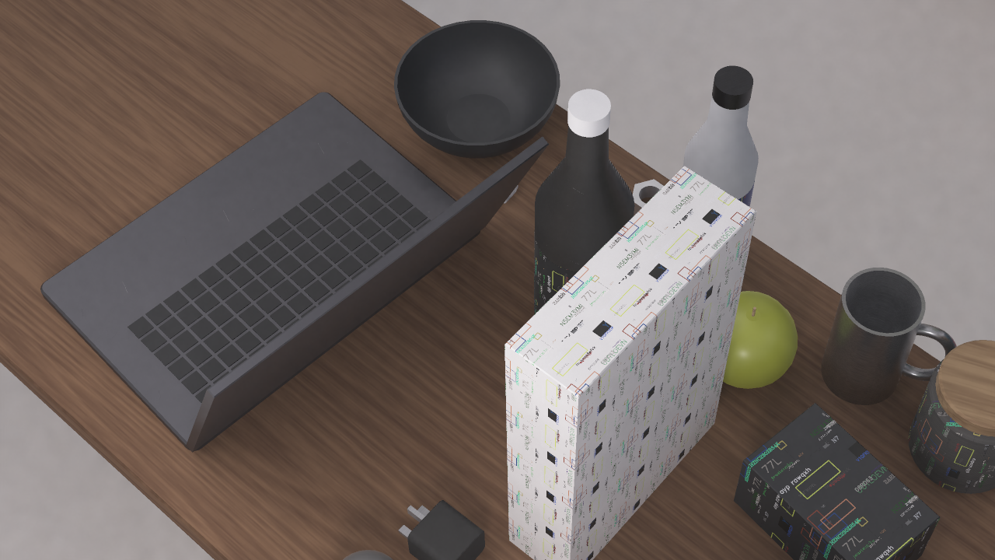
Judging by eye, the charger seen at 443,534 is 4.0 feet from the camera.
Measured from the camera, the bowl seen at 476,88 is 5.0 feet away.
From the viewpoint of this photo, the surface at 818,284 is 4.5 feet away.
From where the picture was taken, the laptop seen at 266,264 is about 4.6 feet away.
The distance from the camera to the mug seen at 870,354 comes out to 4.1 feet.
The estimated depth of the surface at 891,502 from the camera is 3.9 feet.
